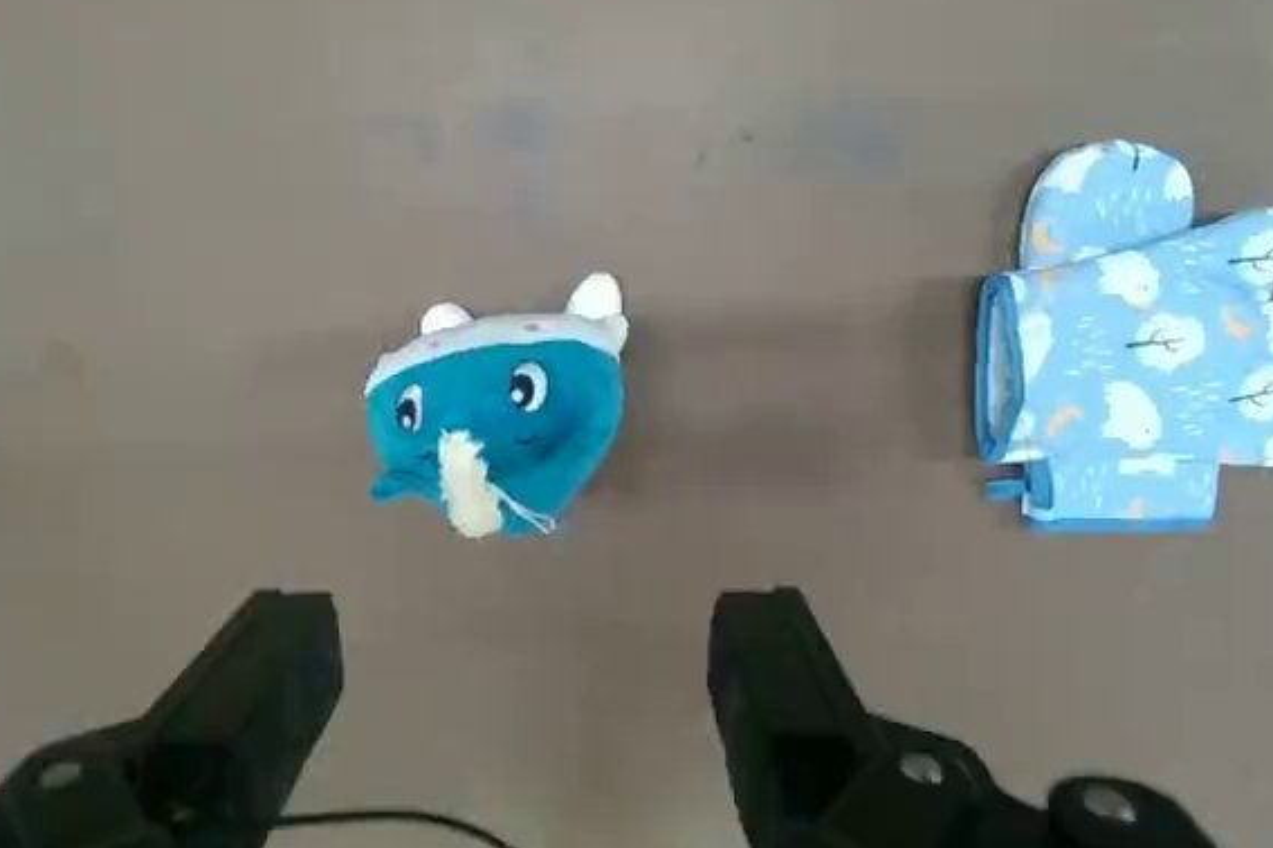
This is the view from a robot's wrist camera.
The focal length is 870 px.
From the image, the width of the small blue doll is estimated at 136 mm.
The image puts the pale blue patterned oven mitt at a depth of 552 mm.
The distance from the camera to the small blue doll is 419 mm.
